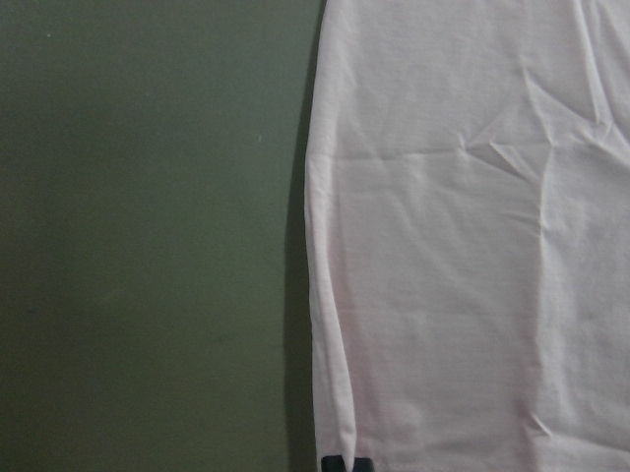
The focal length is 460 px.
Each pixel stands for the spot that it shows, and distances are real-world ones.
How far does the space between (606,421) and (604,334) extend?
0.03 m

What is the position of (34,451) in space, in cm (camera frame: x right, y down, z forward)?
(-9.6, 7.3, 15.5)

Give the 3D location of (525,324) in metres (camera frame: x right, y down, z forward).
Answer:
(0.084, 0.034, 0.184)

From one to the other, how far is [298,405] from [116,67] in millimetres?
149

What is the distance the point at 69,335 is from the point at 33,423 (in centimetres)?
3.1

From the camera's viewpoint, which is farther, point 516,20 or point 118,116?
point 516,20

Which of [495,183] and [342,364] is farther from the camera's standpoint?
[495,183]

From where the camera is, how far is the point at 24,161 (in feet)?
0.56

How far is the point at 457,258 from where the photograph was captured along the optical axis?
0.18 meters

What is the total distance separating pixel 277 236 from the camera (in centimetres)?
17.8

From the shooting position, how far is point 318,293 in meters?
0.17

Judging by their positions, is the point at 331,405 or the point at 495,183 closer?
the point at 331,405

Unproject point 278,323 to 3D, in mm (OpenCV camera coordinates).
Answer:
(-14, 32, 172)

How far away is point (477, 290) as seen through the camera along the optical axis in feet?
0.60

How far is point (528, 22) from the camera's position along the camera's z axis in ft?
0.68

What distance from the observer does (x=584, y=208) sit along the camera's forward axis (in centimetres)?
19.5

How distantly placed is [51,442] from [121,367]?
0.03m

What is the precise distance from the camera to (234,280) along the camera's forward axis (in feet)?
0.57

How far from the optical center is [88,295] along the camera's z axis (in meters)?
0.17

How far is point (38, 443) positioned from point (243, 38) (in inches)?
6.68
